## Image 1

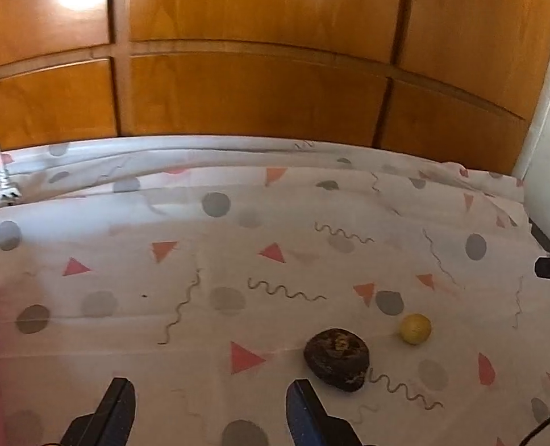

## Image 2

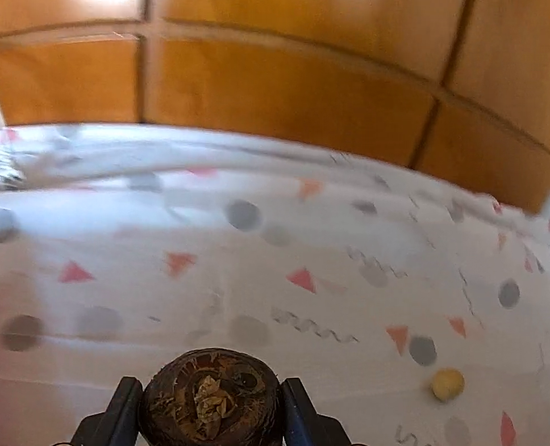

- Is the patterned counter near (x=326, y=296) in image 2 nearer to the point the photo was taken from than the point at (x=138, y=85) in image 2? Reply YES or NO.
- YES
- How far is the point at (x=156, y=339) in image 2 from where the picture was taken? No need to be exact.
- 211 mm
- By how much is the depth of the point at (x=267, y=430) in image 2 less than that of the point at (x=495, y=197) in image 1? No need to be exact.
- 414 mm
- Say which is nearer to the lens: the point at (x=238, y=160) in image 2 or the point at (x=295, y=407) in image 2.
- the point at (x=295, y=407) in image 2
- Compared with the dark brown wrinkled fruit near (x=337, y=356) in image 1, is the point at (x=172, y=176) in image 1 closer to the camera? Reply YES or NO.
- NO
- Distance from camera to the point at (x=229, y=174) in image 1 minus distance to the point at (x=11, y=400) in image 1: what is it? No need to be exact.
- 227 mm
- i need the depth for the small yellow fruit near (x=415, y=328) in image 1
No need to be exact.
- 266 mm
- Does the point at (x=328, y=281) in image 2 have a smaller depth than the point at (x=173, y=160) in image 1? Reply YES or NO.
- YES
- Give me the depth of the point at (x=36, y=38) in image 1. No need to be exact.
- 332 mm
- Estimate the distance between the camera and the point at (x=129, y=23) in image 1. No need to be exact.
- 368 mm
